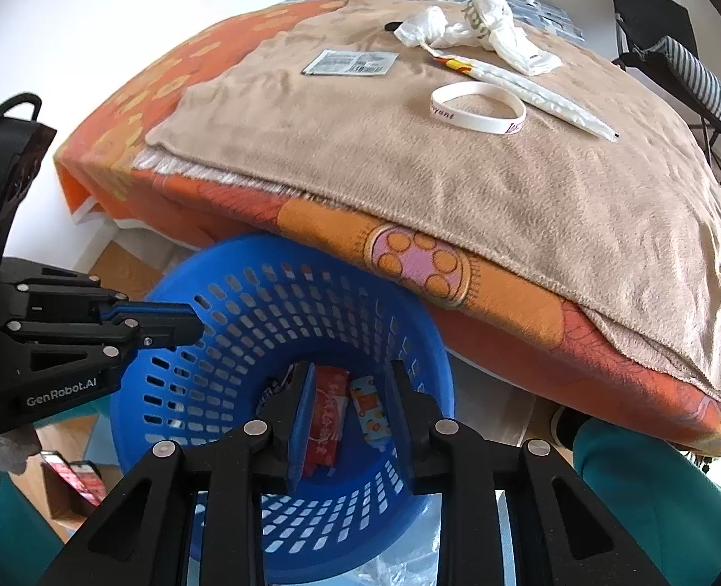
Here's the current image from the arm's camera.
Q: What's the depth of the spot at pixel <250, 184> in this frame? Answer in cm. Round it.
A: 17 centimeters from the camera.
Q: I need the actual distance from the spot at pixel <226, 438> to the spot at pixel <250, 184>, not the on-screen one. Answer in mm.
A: 153 millimeters or so.
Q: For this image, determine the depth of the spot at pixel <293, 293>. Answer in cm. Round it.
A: Looks like 29 centimeters.
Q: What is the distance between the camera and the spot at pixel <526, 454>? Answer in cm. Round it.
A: The depth is 6 centimeters.
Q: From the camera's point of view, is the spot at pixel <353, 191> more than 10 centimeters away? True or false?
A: True
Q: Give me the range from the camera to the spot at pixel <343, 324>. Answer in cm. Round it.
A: Its depth is about 33 centimeters.
